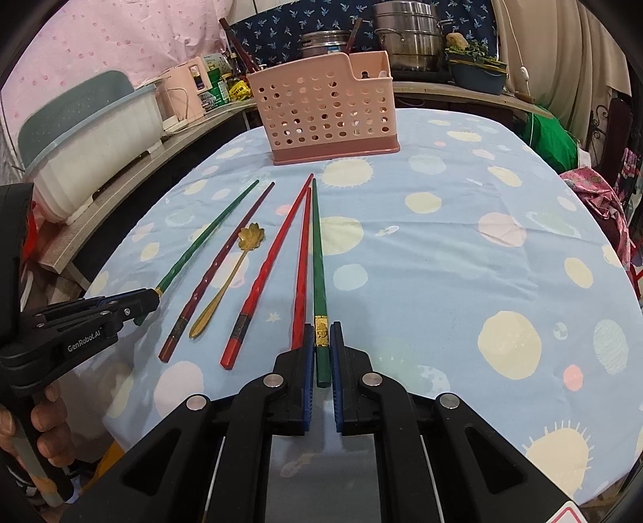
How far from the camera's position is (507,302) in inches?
5.20

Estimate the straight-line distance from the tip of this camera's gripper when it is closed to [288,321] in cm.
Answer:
3.9

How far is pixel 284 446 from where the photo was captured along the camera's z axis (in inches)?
4.16

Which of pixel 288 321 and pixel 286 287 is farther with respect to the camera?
pixel 286 287

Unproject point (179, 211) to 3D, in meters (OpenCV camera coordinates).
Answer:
(-0.211, -0.087, 0.317)

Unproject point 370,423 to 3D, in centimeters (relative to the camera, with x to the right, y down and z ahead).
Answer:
(1.3, 4.3, 5.9)

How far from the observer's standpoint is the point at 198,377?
14.1cm

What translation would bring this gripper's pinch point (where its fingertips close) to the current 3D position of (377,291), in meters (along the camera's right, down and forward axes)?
(0.035, -0.022, 0.033)

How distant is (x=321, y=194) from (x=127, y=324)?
24.4 centimetres

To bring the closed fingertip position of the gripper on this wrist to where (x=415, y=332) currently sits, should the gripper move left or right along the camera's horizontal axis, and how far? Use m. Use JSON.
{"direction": "right", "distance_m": 0.053}

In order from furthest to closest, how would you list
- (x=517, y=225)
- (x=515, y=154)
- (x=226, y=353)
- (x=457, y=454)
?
(x=515, y=154)
(x=517, y=225)
(x=226, y=353)
(x=457, y=454)

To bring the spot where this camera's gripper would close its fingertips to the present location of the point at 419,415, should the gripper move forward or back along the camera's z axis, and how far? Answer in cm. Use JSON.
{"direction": "back", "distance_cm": 7.0}

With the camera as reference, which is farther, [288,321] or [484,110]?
[484,110]

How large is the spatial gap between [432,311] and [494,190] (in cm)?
17.1

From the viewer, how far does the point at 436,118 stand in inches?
15.81

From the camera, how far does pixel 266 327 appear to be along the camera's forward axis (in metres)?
0.160

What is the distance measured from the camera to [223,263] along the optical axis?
0.214 metres

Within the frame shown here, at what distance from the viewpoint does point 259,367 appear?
0.463 ft

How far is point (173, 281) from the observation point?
0.699 feet

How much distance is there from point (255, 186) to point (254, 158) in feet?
0.385

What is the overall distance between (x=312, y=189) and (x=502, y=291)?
0.212 metres

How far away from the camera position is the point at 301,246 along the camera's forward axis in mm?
205

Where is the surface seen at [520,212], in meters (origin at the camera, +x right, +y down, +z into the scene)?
(0.194, -0.057, 0.183)

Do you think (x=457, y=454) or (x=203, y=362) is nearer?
(x=457, y=454)

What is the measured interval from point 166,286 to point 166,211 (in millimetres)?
208

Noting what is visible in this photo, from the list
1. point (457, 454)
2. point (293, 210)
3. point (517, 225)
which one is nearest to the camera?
point (457, 454)

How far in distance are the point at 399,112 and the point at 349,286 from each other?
48.7 centimetres
